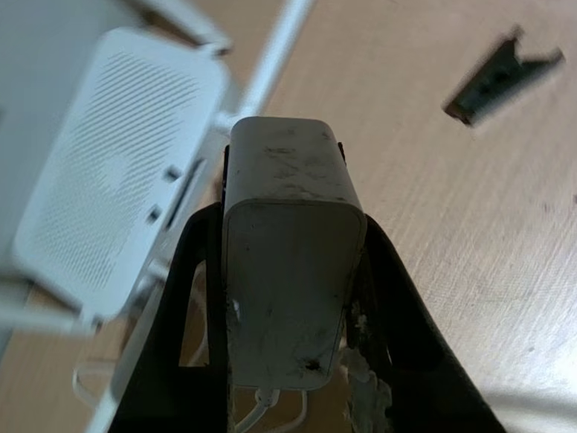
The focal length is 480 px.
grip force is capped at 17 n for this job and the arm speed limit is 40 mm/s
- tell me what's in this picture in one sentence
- a black gripper is holding a scuffed white adapter with a cable over a wood-look surface, with a blurry white perforated box on the left and a small dark clip-like thing at the top right.
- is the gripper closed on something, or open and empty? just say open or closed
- closed
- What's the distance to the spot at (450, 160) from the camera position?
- About 12 in.
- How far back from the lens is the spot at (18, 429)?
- About 15 in.
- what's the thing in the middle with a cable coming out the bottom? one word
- adapter
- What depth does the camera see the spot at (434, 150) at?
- About 12 in.
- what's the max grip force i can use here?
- 17 n
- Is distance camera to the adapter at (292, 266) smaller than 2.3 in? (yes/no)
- No.
